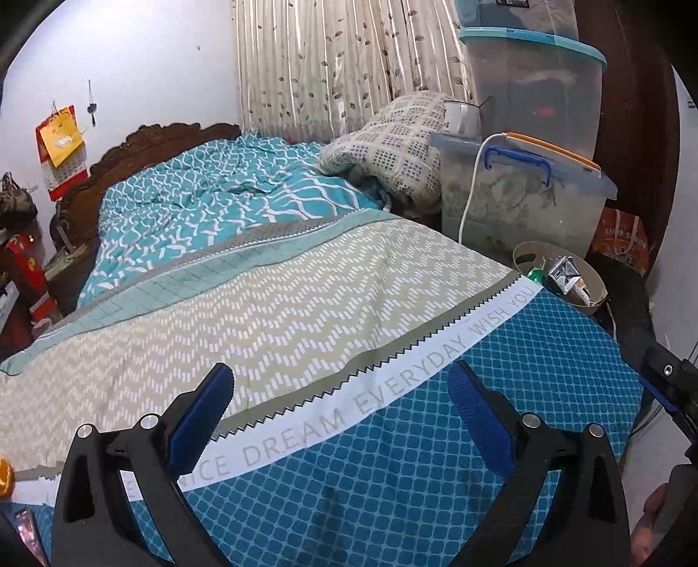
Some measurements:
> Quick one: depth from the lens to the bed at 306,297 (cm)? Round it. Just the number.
37
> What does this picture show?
It shows a bedroom seen from a gripper's camera, with the two gripper fingers in front of a large bed.
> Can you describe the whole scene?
A bed with patterned covers in blue, beige and white fills most of the view, and printed curtains hang behind it. Clear plastic storage boxes are stacked on the right, near a round container holding small items. Two black gripper fingers with blue pads reach in from the bottom, and part of a hand shows at the lower right.
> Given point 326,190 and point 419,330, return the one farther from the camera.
point 326,190
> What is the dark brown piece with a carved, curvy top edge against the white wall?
It is the wooden headboard of the bed.
